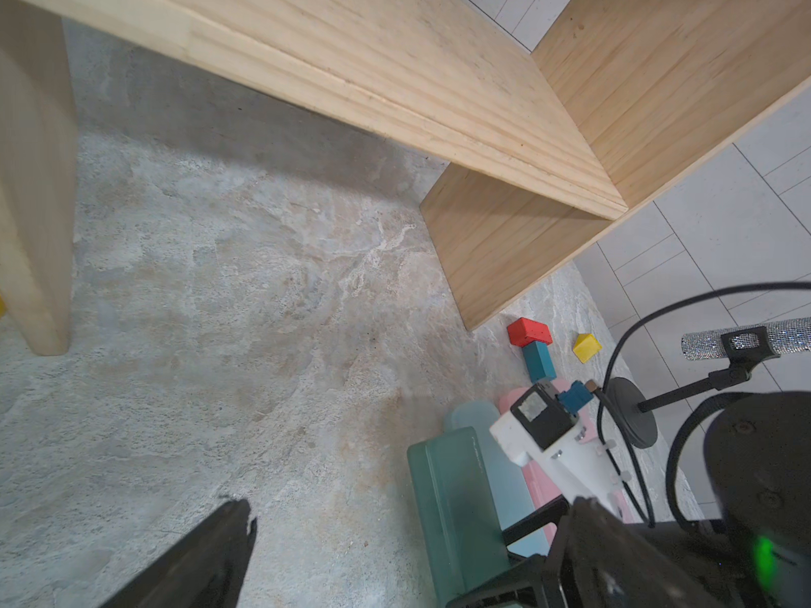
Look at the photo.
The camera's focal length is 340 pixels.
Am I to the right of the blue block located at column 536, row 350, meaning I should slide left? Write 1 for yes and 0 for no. 0
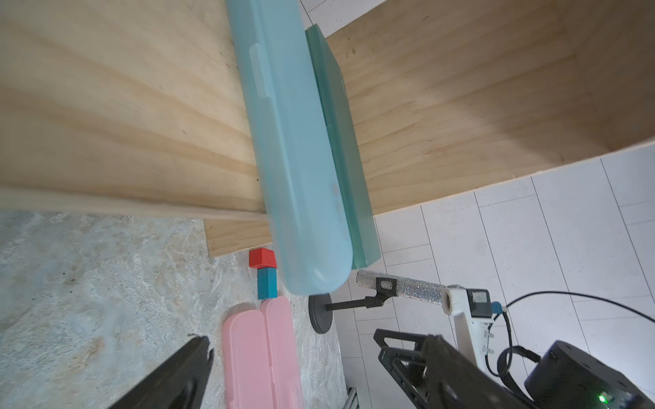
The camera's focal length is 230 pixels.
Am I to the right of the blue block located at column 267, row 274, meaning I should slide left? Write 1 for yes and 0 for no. 1
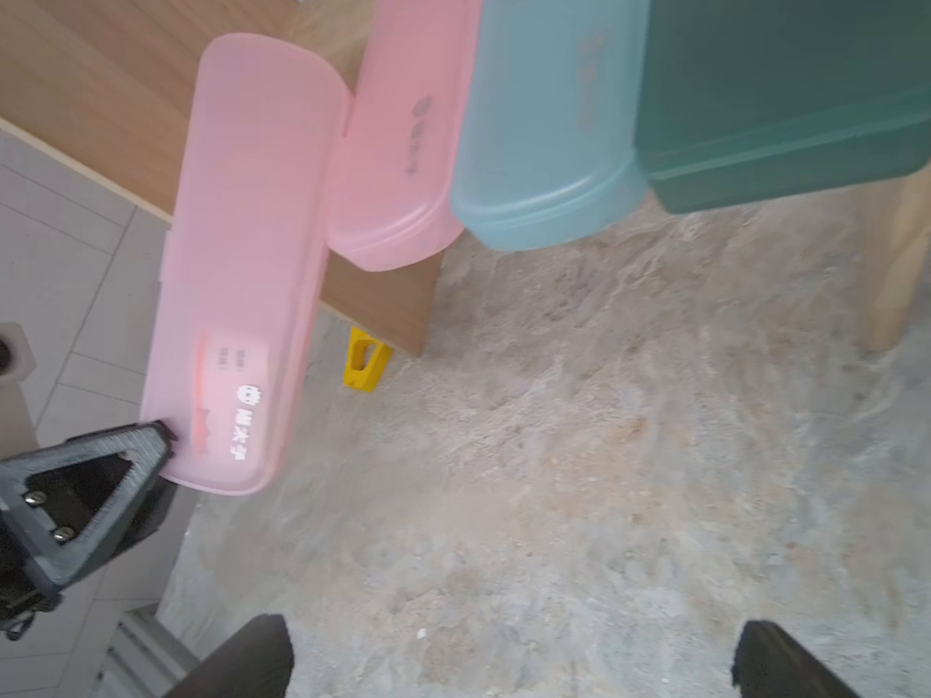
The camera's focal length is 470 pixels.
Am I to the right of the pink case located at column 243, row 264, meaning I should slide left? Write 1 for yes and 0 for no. 1
